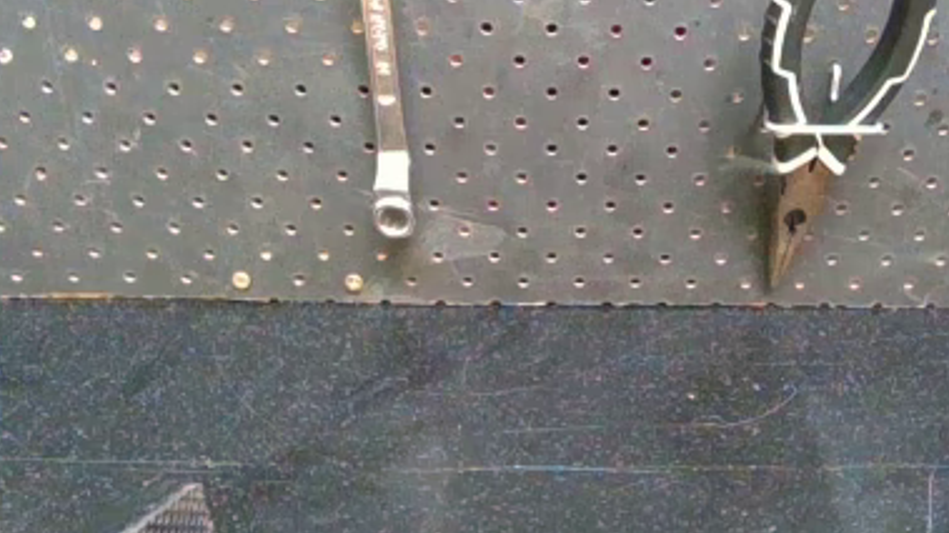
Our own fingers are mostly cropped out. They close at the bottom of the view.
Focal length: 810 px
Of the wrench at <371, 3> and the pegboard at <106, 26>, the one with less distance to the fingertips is the wrench.
